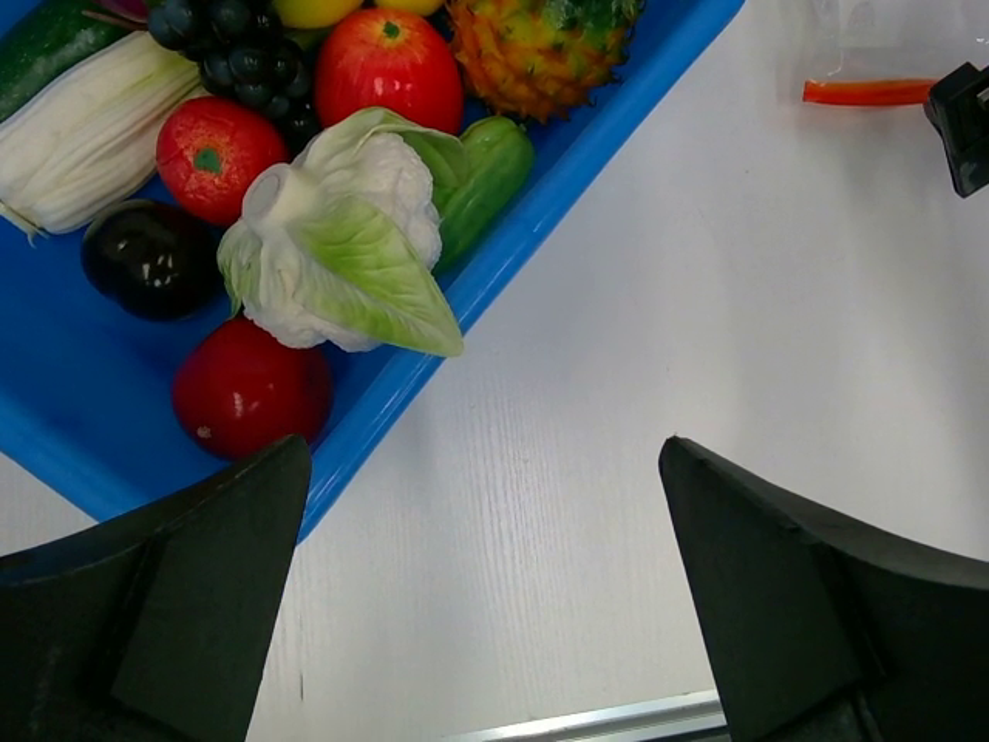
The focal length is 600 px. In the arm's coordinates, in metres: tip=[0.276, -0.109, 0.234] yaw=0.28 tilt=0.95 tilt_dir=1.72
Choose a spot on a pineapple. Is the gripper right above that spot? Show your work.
Pineapple: at (533, 57)
Spot straight below the gripper: (426, 434)
Gap right in the picture ~ 0.045 m
Gap up in the picture ~ 0.193 m
Picture right, in the arm's axes = (cos(yaw), sin(yaw)) = (cos(0.28), sin(0.28)) = (0.961, 0.276)
Picture up, in the arm's axes = (-sin(yaw), cos(yaw)) = (-0.276, 0.961)
Move = gap right * picture right + gap up * picture up = 0.045 * (0.961, 0.276) + 0.193 * (-0.276, 0.961) = (-0.010, 0.198) m
New position = tip + move = (0.276, -0.109) + (-0.010, 0.198) = (0.266, 0.089) m
Distance to move = sqrt((-0.010)**2 + 0.198**2) = 0.198 m
Lined up (within 0.02 m)? 0.198 >= 0.02, so no
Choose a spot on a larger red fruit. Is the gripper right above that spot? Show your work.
Larger red fruit: at (244, 390)
Spot straight below the gripper: (426, 434)
Gap right in the picture ~ -0.090 m
Gap up in the picture ~ 0.022 m
Picture right, in the arm's axes = (cos(yaw), sin(yaw)) = (cos(0.28), sin(0.28)) = (0.961, 0.276)
Picture up, in the arm's axes = (-sin(yaw), cos(yaw)) = (-0.276, 0.961)
Move = gap right * picture right + gap up * picture up = -0.090 * (0.961, 0.276) + 0.022 * (-0.276, 0.961) = (-0.093, -0.004) m
New position = tip + move = (0.276, -0.109) + (-0.093, -0.004) = (0.183, -0.113) m
Distance to move = sqrt((-0.093)**2 + (-0.004)**2) = 0.093 m
Lined up (within 0.02 m)? 0.093 >= 0.02, so no
